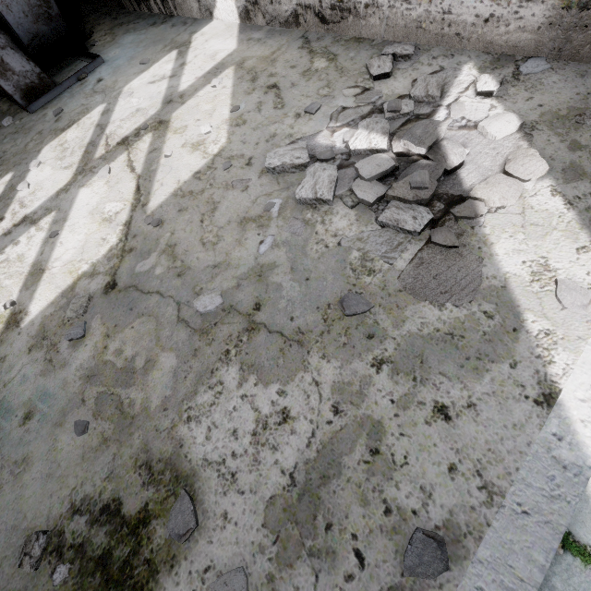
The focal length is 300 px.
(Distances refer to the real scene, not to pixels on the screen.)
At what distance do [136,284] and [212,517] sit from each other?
1.63 metres

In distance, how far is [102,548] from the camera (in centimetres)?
146

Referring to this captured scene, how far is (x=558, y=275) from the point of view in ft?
5.18

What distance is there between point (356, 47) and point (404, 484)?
390 cm

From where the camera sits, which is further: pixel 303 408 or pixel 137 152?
pixel 137 152

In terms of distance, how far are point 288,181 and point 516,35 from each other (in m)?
2.20

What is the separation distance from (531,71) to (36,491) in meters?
4.45

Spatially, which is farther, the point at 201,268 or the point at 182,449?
the point at 201,268

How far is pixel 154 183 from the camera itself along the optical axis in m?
2.80

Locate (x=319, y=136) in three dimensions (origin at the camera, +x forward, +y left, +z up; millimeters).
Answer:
(2555, -212, 1377)

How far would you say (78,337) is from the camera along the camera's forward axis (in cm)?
210

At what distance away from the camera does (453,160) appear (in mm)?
2006

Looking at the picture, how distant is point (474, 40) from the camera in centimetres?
259

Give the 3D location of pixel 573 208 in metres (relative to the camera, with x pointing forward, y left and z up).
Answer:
(1.74, -1.64, 0.51)

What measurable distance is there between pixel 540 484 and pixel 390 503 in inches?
24.1

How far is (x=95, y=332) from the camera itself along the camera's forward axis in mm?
2111

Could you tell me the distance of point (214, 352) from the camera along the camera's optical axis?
1826 mm

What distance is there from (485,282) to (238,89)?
321 cm

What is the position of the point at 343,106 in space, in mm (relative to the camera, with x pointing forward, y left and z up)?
(2676, -431, 1710)

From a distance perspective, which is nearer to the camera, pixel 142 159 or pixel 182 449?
pixel 182 449

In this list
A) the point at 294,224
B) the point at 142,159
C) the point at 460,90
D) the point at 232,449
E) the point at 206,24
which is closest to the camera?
the point at 232,449

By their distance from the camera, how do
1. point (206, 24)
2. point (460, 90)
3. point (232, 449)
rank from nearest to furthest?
point (232, 449)
point (460, 90)
point (206, 24)

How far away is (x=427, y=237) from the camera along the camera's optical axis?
187 cm
